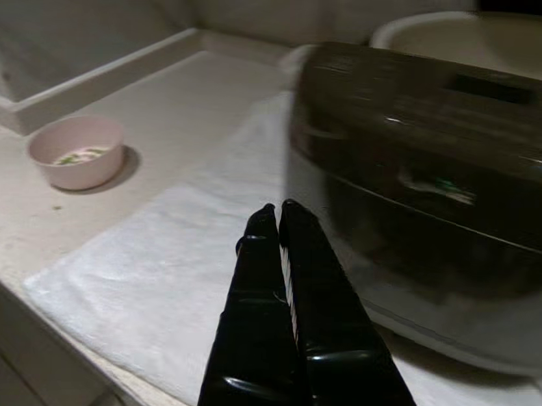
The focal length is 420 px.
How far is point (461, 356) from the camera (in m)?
0.299
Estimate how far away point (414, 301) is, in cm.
28.3
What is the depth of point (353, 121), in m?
0.238
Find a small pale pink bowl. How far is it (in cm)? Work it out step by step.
Position in the image: (79, 132)
Opposite edges: (28, 154), (123, 151)
Apparent span = sqrt((123 - 28)**2 + (154 - 151)**2) = 95 px
Actual span ~ 12.2 cm
Distance = focal length * actual span / apparent span = 420 * 12.2 / 95 = 53.9 cm
